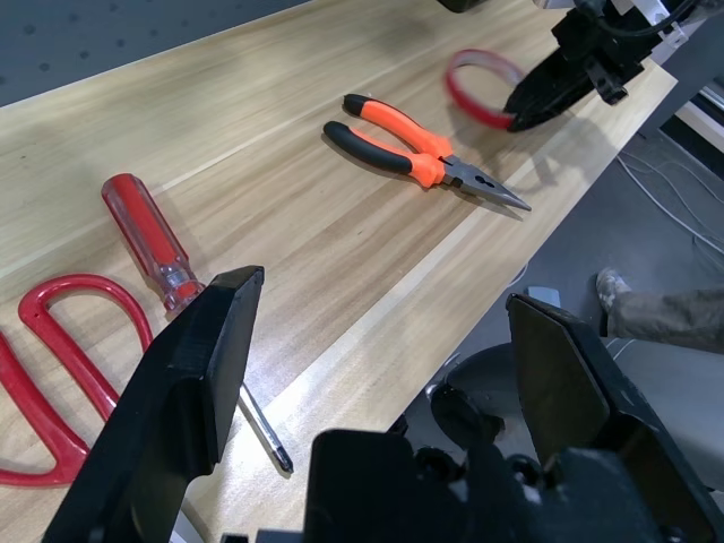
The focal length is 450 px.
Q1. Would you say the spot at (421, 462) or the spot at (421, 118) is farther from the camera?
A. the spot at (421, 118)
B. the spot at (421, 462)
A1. A

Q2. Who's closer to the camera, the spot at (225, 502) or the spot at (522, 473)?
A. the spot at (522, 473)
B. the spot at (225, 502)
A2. A

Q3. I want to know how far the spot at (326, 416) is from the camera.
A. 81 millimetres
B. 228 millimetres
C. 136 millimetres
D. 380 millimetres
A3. B

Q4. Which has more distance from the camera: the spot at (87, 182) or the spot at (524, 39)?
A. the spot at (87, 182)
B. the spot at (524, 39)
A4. B

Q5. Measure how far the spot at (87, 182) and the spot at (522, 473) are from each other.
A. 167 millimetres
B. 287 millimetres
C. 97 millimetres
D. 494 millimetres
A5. B

